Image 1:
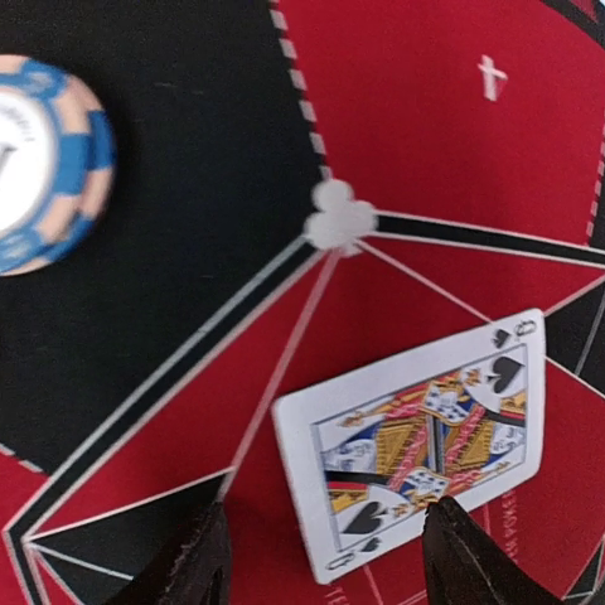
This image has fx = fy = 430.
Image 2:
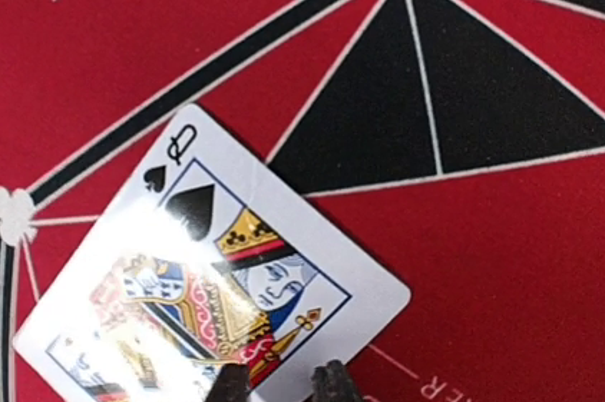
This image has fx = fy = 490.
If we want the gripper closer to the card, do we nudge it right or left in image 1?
Right
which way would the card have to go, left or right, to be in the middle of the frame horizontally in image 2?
Right
